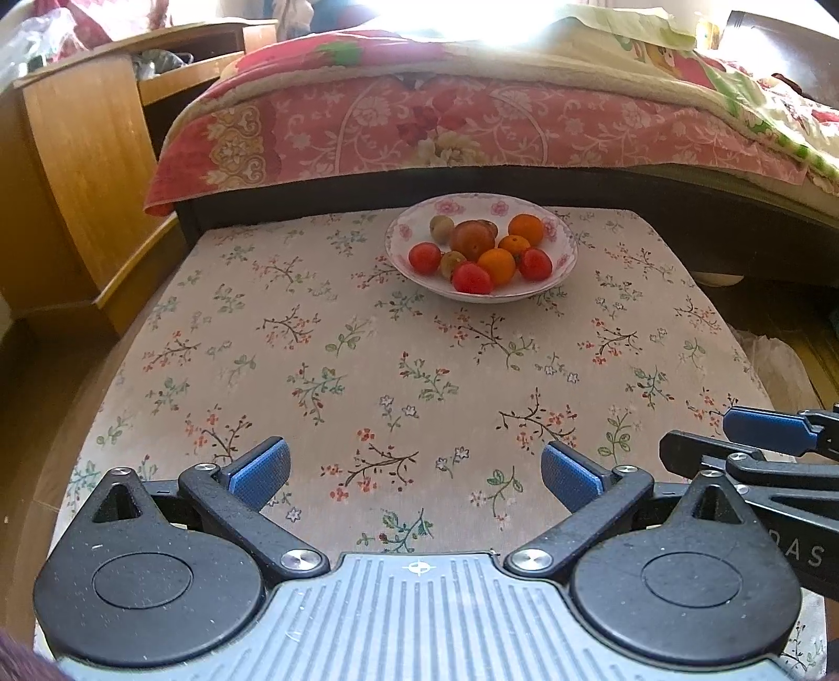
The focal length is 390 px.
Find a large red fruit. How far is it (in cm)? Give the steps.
Pixel: (470, 277)
Opposite edges: (452, 276), (491, 279)
Span in pixels = √((491 - 452)² + (279 - 276)²) = 39 px
Actual span ≈ 3.2 cm
Depth = focal length · actual span / span in pixels = 390 · 3.2 / 39 = 32.0 cm
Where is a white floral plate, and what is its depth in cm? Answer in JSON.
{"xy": [409, 230], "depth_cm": 38.3}
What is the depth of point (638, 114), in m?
0.37
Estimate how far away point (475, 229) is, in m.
0.34
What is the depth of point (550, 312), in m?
0.32
